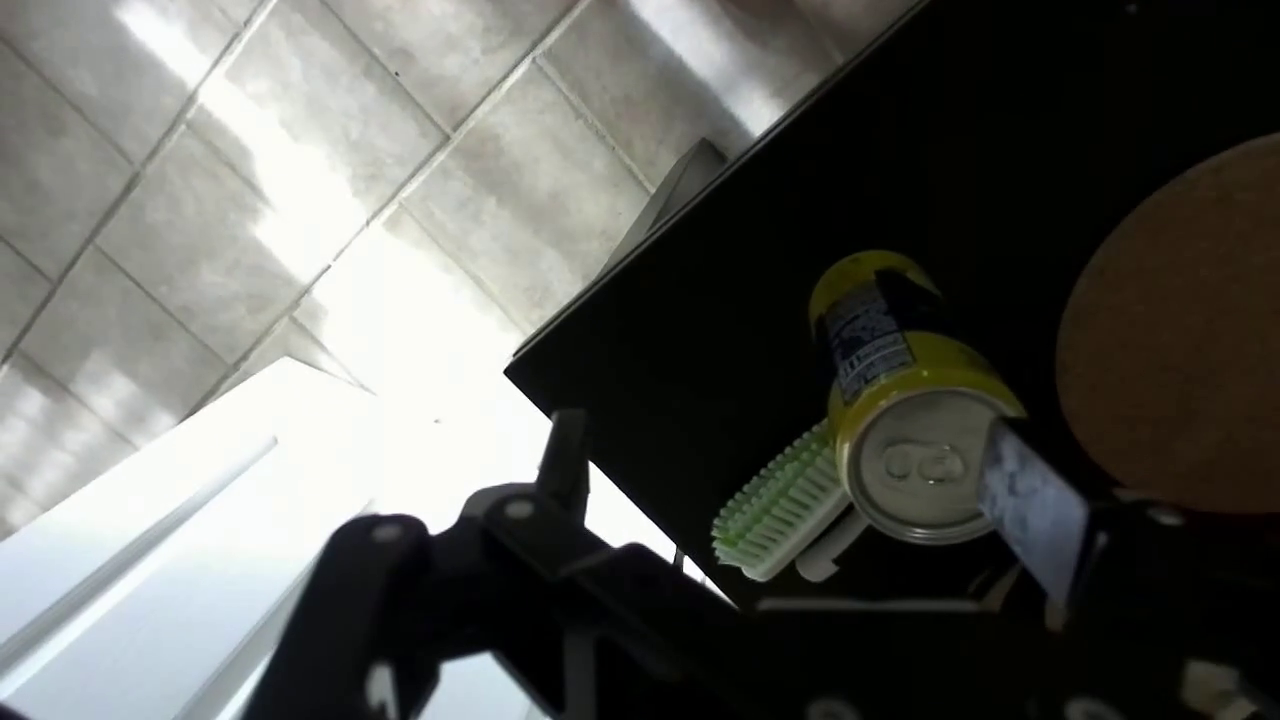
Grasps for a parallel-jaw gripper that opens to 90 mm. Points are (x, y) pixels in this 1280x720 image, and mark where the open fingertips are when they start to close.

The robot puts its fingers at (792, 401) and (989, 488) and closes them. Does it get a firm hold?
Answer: Yes

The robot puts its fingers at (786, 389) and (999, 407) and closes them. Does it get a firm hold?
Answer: Yes

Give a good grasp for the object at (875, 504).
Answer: [[798, 438], [1035, 370]]

